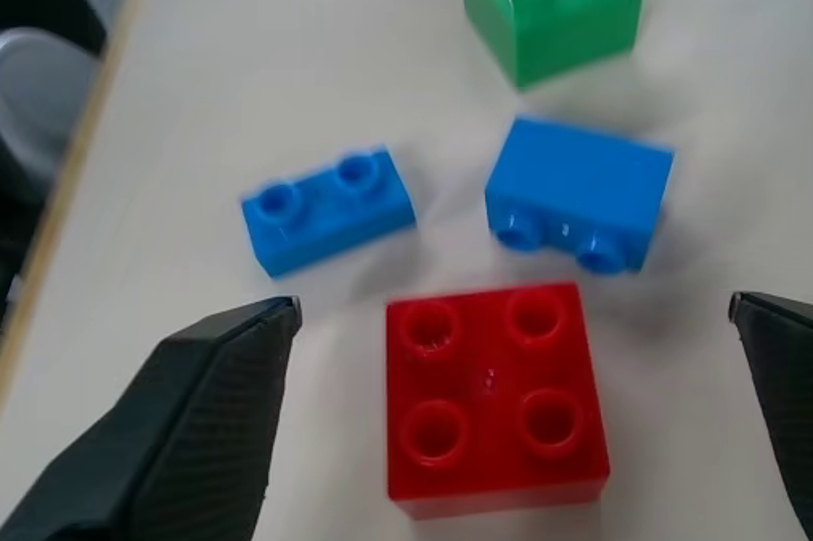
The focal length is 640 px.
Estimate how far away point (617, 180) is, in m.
0.119
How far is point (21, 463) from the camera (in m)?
0.112
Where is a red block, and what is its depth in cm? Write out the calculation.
Position in the image: (495, 398)
Opposite edges: (385, 411), (597, 390)
Span in pixels = sqrt((597 - 385)^2 + (411 - 390)^2) = 213 px
True span ≈ 3.1 cm
Distance from the camera = focal length * true span / span in pixels = 640 * 3.1 / 213 = 9.3 cm
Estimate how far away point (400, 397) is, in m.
0.095
